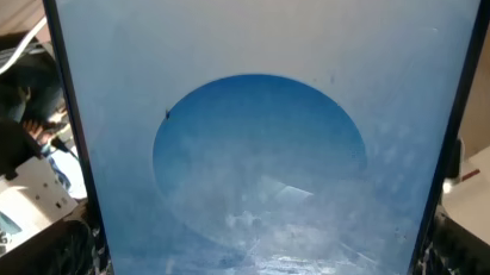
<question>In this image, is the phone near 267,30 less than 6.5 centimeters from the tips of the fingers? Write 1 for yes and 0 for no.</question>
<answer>1</answer>
